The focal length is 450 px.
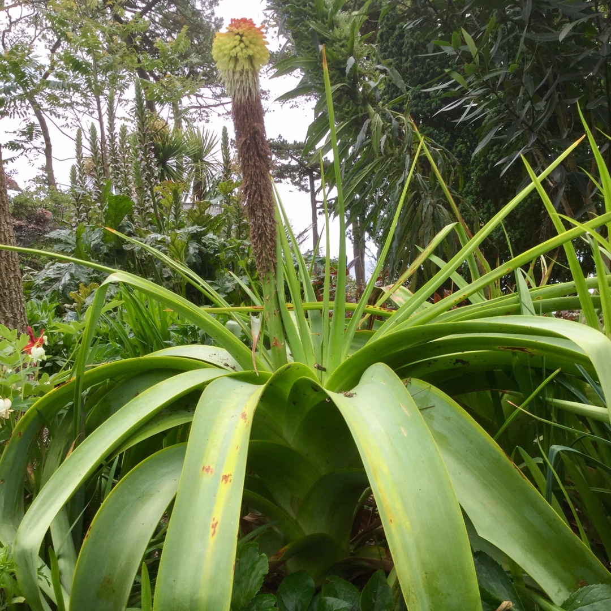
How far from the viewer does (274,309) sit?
2.49ft

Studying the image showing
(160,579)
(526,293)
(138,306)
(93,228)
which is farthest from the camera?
(93,228)

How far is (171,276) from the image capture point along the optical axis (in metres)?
3.59

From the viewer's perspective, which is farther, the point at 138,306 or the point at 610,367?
the point at 138,306

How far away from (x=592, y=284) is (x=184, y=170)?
25.4 ft

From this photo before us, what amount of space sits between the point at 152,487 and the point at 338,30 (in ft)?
8.95

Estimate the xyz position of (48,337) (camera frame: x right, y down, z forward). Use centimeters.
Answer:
(-117, 15, 203)

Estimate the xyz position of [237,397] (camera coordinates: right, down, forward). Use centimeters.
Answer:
(-8, 11, 53)

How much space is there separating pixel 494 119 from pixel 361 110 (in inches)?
31.4

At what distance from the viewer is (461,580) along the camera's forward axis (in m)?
0.35

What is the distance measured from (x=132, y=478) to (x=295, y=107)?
546 inches

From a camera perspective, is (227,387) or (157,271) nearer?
(227,387)

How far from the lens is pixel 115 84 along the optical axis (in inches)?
346

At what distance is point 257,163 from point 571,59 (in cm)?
220

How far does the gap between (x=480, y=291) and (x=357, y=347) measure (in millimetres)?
354

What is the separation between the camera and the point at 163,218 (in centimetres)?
462

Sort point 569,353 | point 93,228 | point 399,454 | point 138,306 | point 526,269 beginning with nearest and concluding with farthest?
point 399,454, point 569,353, point 138,306, point 526,269, point 93,228

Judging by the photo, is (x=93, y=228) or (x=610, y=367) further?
(x=93, y=228)

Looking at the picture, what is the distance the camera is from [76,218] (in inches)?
195

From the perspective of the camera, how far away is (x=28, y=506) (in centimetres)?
82

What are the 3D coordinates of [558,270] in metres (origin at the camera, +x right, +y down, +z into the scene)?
(1.77, -0.24, 3.11)

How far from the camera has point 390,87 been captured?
483cm

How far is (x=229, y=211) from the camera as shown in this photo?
193 inches
